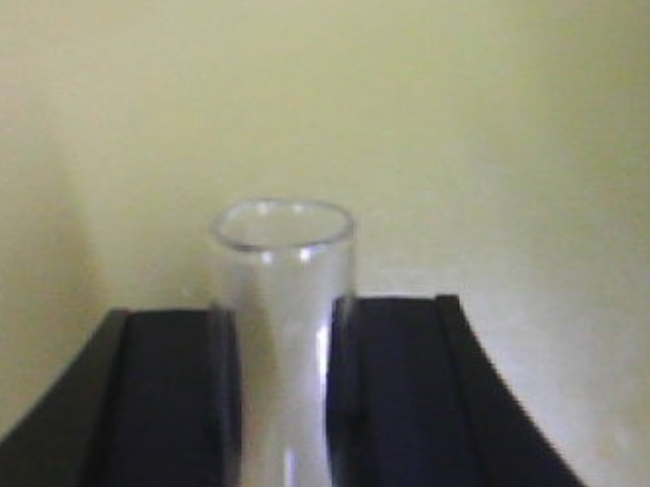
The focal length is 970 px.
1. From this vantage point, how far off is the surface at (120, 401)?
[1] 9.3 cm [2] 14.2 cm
1
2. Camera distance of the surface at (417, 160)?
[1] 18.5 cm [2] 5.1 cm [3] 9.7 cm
1
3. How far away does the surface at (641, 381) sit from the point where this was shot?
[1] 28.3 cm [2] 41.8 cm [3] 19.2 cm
3
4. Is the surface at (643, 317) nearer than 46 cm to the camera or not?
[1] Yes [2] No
1
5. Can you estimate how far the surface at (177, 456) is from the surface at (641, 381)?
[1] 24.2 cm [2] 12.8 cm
2
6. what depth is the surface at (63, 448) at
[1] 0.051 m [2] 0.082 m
2
